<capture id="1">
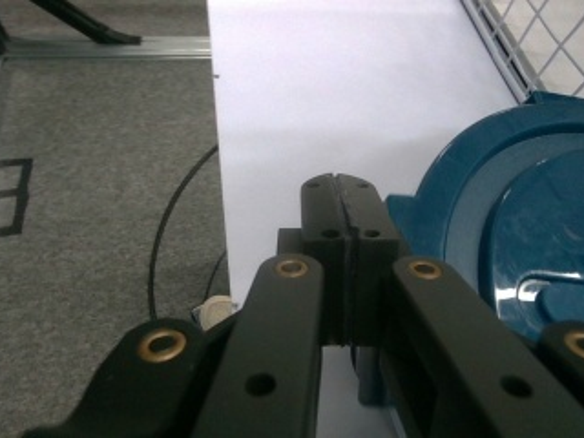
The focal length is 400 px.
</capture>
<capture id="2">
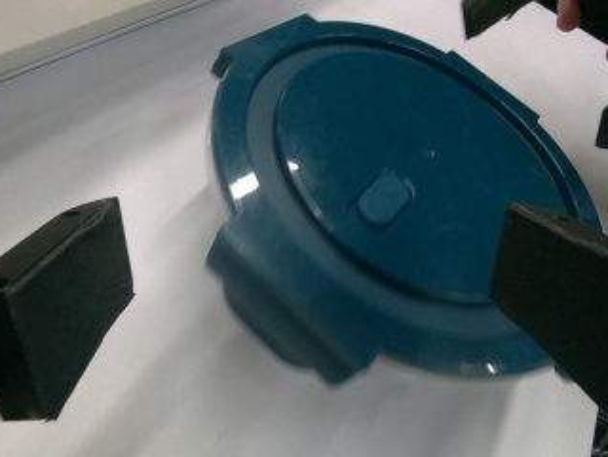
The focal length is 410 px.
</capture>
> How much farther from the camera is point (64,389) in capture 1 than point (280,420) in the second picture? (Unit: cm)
60.0 centimetres.
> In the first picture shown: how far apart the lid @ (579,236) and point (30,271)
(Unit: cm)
98.8 centimetres.
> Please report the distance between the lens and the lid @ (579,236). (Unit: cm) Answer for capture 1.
10.8 centimetres.
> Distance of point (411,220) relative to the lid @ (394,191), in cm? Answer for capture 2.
1.0 centimetres.
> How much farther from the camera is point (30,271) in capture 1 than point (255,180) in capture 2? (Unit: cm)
74.0 centimetres.
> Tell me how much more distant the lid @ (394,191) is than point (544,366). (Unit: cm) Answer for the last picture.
2.8 centimetres.
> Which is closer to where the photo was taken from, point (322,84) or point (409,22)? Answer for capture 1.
Point (322,84).
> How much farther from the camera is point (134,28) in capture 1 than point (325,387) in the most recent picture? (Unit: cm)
108.3 centimetres.
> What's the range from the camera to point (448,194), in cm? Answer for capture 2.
14.2 centimetres.
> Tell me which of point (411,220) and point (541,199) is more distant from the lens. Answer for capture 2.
Point (541,199).
